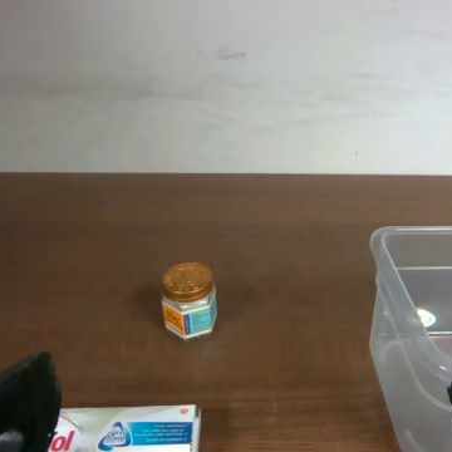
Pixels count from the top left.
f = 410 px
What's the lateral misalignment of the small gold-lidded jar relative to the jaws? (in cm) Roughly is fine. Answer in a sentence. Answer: The lateral move that lines the hand up with the small gold-lidded jar is 5 cm to the left.
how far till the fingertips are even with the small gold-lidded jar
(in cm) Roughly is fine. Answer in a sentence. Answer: The small gold-lidded jar lies ahead of the gripper tips, along the gripper axis, by 19 cm.
